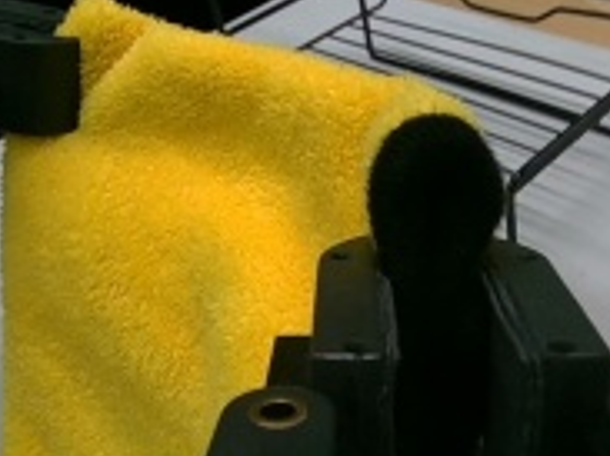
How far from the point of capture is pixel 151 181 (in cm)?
16.3

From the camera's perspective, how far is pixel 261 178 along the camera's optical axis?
0.500 ft

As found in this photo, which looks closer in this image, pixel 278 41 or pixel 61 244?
pixel 61 244

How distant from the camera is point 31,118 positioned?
170 mm

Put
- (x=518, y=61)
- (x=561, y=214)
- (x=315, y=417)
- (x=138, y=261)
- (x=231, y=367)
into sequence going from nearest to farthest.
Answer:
(x=315, y=417) < (x=231, y=367) < (x=138, y=261) < (x=561, y=214) < (x=518, y=61)

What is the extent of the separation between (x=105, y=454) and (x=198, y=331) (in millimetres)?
41

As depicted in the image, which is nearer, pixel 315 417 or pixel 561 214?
pixel 315 417

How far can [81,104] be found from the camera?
0.173 m

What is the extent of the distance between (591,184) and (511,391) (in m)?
0.298

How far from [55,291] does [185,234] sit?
0.109 feet

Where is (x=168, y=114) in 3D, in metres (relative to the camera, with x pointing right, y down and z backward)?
(-0.030, -0.025, -0.163)

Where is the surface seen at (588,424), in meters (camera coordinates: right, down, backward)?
(0.029, 0.020, -0.072)

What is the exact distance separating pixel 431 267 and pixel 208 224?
76mm

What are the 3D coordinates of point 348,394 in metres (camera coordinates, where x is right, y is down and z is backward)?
(0.005, 0.017, -0.073)

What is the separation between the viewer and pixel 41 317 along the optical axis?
168 millimetres

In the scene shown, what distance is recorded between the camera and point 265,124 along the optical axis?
0.497 feet

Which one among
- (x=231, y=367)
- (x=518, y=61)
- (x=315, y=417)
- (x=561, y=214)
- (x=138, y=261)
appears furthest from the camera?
(x=518, y=61)

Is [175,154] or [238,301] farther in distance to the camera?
[175,154]

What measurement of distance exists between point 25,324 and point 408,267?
11.3 cm

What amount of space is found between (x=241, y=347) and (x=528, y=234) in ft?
0.753

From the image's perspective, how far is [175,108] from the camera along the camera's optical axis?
0.532 ft

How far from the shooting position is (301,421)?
0.221ft

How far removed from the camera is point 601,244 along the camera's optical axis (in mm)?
317
